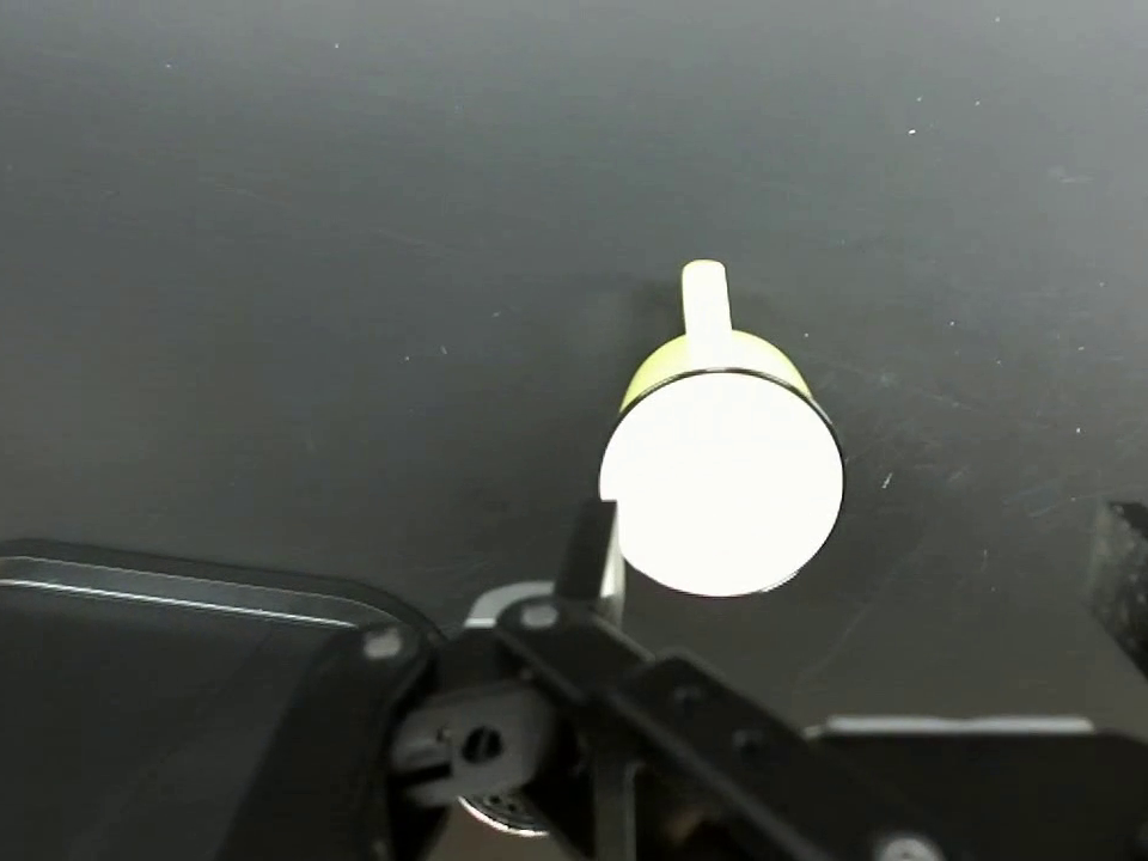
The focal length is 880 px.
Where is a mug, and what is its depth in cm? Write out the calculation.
Position in the image: (722, 456)
Endpoints: (627, 393), (842, 495)
Size in pixels = √((842 - 627)² + (495 - 393)²) = 238 px
True size ≈ 8.9 cm
Depth = focal length × true size / size in pixels = 880 × 8.9 / 238 = 32.9 cm
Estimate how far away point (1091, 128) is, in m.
0.367
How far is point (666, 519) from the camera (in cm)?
33.2
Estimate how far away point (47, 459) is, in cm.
42.3
